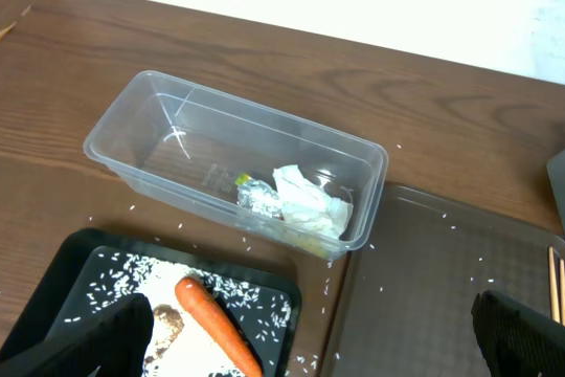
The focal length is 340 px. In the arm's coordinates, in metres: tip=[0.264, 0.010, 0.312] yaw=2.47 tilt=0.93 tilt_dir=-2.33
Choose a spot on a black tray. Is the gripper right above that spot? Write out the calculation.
Black tray: at (59, 300)
Spot straight below the gripper: (280, 348)
Offset right in the picture ~ -0.246 m
Offset up in the picture ~ 0.045 m
Picture right, in the arm's axes = (cos(yaw), sin(yaw)) = (cos(2.47), sin(2.47)) = (-0.783, 0.622)
Picture up, in the arm's axes = (-sin(yaw), cos(yaw)) = (-0.622, -0.783)
Move = offset right * picture right + offset up * picture up = -0.246 * (-0.783, 0.622) + 0.045 * (-0.622, -0.783) = (0.165, -0.188) m
Target = tip + move = (0.264, 0.010) + (0.165, -0.188) = (0.429, -0.178) m
Distance to move = sqrt(0.165**2 + (-0.188)**2) = 0.250 m
Lined up (within 0.02 m)? 0.250 >= 0.02, so no
